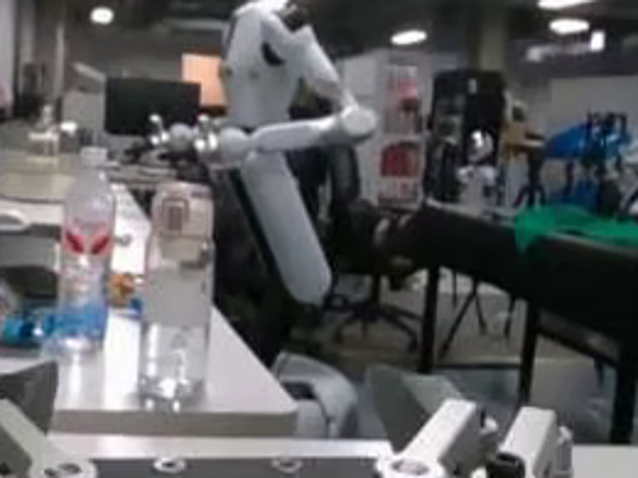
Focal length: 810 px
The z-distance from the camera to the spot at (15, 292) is 1.019 metres.
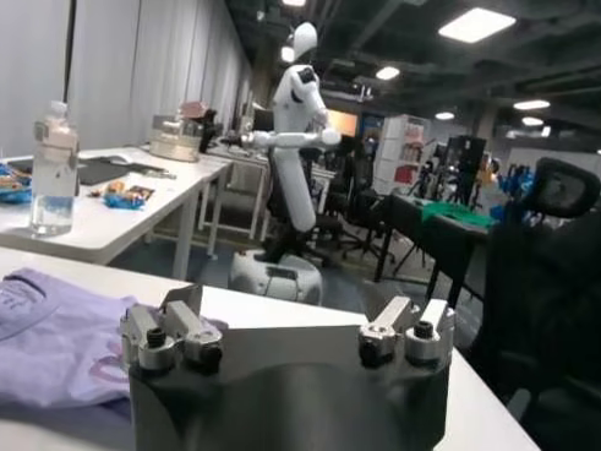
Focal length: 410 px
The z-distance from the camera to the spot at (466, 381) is 0.515 metres.
